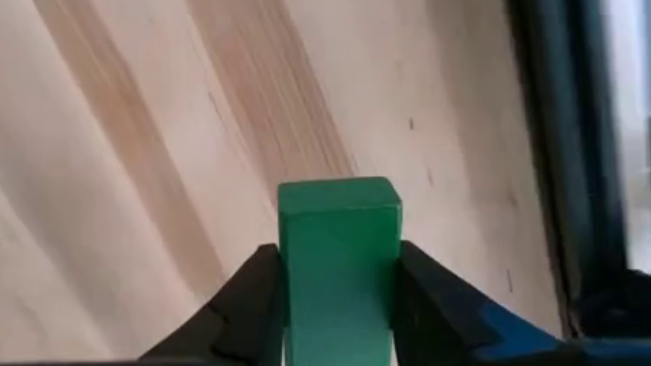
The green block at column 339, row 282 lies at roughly 3.7 in from the camera.
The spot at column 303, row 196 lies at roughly 3.8 in from the camera.
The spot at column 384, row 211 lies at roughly 3.5 in from the camera.
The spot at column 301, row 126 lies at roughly 6.8 in from the camera.
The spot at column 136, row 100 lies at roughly 6.3 in from the camera.
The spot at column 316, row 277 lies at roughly 3.6 in from the camera.
